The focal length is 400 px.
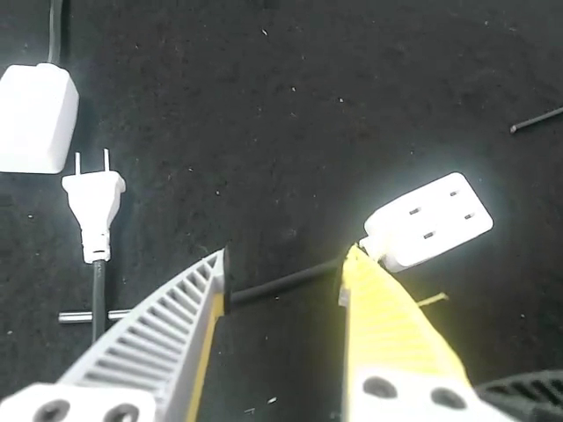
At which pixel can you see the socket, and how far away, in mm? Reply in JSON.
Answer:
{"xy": [431, 221], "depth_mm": 177}

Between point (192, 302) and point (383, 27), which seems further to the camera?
point (383, 27)

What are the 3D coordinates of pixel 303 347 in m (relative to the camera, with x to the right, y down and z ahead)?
(0.014, 0.060, 0.170)

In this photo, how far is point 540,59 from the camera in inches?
10.17

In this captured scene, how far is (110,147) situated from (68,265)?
2.48 inches

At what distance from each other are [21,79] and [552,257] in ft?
0.886

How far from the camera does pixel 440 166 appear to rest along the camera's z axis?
215mm

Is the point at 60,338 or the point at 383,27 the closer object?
the point at 60,338

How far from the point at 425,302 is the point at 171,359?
134 millimetres

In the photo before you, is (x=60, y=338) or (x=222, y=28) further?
(x=222, y=28)

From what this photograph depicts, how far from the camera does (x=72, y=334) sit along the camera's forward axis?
0.164 meters

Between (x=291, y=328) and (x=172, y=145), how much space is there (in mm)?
109

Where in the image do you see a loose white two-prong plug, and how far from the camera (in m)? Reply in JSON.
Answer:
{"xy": [92, 198], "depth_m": 0.176}

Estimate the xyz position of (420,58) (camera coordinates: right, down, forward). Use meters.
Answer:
(0.092, -0.091, 0.250)

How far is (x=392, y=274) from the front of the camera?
0.186m

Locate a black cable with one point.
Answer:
[281,281]

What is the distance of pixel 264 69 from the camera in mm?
237

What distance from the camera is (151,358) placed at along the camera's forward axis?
8.2 cm

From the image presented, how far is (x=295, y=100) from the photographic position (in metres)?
0.228

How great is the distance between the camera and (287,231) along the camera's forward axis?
192 millimetres
